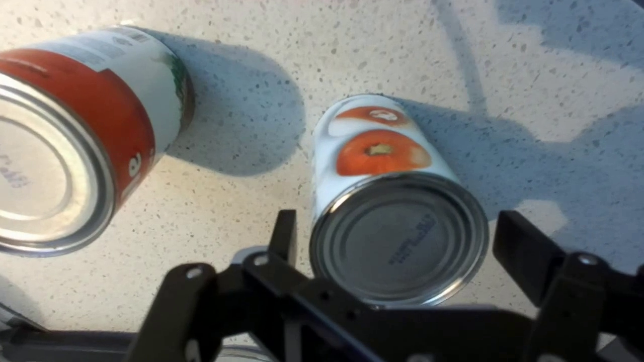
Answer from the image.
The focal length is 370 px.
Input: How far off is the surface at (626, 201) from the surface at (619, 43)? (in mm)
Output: Just about 126 millimeters.
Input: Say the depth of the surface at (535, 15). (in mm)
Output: 216 millimeters, roughly.
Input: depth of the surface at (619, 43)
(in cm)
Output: 22.6 centimeters or so.
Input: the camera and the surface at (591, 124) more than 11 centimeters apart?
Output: yes
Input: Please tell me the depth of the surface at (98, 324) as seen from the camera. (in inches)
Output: Looks like 12.7 inches.
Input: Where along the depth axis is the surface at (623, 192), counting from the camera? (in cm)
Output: 28.0 centimeters.
